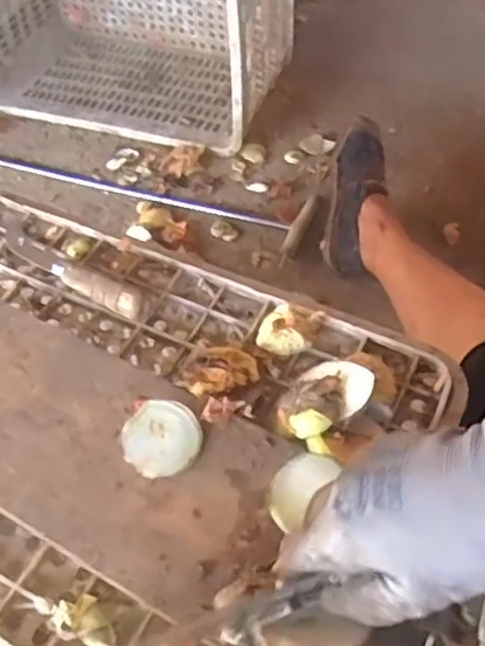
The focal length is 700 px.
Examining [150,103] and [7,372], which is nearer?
[7,372]

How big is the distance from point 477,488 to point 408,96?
103.9cm

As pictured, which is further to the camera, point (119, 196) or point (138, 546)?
point (119, 196)

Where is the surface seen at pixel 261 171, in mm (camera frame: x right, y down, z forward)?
(29, -240, 1104)

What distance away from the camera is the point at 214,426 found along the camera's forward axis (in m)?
0.486

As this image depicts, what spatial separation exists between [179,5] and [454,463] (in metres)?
1.116

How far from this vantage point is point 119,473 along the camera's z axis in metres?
0.462

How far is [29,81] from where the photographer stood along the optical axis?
124.3 centimetres

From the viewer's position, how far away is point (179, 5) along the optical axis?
122.4 centimetres

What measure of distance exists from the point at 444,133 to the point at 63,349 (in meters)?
0.859

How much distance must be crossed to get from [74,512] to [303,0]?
125.0 cm

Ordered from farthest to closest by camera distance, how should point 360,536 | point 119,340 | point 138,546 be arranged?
point 119,340
point 138,546
point 360,536

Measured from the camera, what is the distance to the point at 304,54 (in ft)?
4.209

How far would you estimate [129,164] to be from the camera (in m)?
1.109

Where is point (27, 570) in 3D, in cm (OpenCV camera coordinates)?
(-13.8, 15.9, 45.5)

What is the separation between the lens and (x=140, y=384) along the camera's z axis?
19.87 inches

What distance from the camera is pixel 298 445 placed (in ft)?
1.581

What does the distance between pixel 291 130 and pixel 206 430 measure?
79.3cm

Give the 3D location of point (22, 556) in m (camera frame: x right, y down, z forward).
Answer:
(-0.143, 0.152, 0.461)

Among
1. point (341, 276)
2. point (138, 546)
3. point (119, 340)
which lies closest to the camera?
point (138, 546)

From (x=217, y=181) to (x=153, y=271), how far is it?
522 mm

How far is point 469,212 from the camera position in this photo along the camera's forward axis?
1123 mm

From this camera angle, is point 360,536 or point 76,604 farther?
point 76,604
